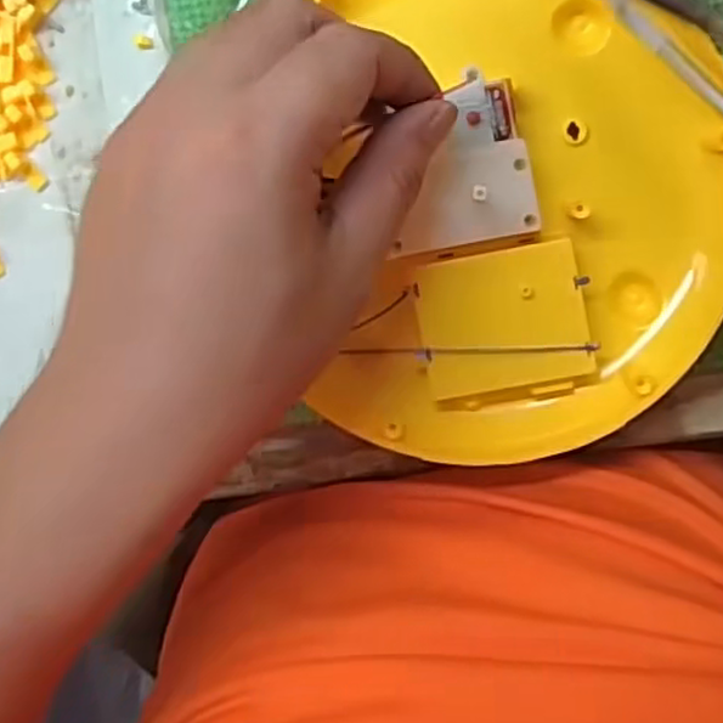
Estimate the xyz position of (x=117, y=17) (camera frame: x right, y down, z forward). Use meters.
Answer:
(-0.100, -0.140, 0.308)

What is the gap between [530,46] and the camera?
0.903 feet

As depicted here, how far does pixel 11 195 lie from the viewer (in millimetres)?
329

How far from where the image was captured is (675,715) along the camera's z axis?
240 millimetres

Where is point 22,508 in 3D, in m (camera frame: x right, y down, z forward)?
(-0.084, 0.034, 0.219)

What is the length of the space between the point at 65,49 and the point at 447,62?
0.520ft

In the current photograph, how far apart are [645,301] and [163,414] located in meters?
0.184

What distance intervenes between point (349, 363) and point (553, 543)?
3.70 inches

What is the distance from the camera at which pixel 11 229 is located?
0.334 metres

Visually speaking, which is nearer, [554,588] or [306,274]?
[306,274]

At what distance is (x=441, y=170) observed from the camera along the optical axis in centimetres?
26.7

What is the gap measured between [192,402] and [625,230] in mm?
171

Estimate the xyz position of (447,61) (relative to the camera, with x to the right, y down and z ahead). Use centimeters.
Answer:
(3.2, -11.0, 27.9)

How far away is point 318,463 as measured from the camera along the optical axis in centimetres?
34.6

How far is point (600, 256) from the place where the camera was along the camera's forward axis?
0.291 meters

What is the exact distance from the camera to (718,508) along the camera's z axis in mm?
332

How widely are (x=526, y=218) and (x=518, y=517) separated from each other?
11.0 cm

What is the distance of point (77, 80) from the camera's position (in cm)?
31.7

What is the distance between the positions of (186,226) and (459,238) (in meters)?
0.110
